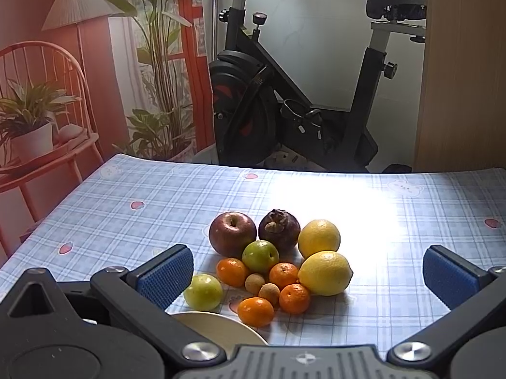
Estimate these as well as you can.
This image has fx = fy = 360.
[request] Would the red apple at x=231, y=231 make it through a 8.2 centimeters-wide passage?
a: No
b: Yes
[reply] b
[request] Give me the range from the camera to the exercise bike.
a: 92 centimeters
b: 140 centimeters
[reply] b
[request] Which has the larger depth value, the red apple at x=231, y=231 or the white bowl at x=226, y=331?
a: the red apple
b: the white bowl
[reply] a
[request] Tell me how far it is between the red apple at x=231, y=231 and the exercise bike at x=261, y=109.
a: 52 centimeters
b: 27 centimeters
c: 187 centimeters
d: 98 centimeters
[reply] d
